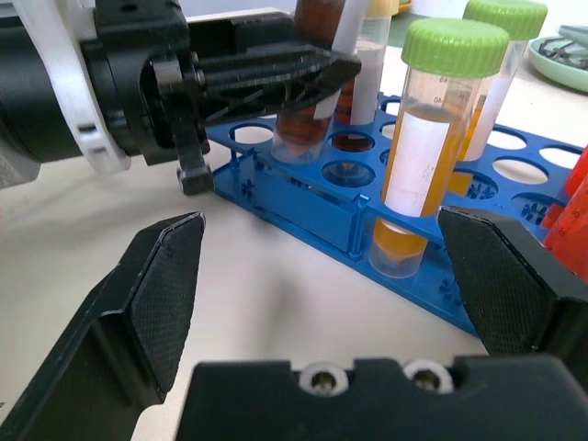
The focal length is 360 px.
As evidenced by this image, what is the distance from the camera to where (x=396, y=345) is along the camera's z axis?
162 mm

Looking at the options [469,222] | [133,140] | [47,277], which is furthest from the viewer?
[47,277]

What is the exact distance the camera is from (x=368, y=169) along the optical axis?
19.5cm

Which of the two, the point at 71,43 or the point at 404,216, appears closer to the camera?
the point at 71,43

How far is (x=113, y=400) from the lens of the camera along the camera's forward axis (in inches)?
2.46

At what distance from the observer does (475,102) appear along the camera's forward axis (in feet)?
0.436

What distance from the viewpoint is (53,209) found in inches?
8.98

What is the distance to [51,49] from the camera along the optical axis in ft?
0.355

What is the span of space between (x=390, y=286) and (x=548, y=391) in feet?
0.464

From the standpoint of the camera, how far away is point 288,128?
0.585 feet

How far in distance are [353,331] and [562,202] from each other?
4.71 inches

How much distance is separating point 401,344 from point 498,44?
0.123m

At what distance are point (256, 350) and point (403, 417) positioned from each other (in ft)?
0.406

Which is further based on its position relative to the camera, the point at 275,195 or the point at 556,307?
the point at 275,195

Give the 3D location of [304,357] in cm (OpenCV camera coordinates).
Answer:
(0.6, 5.9, 15.6)

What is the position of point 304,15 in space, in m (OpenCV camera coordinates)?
(0.006, -0.086, 0.153)

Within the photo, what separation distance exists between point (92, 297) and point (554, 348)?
0.082 m

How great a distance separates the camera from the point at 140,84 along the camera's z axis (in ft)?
0.396

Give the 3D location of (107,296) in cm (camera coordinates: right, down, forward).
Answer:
(-3.2, 1.4, 6.4)

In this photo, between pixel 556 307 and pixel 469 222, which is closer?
pixel 556 307

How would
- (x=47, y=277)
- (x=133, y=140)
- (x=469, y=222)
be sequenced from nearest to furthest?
(x=469, y=222) → (x=133, y=140) → (x=47, y=277)

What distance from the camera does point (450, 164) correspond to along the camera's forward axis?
14.7 centimetres

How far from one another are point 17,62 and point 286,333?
142 mm
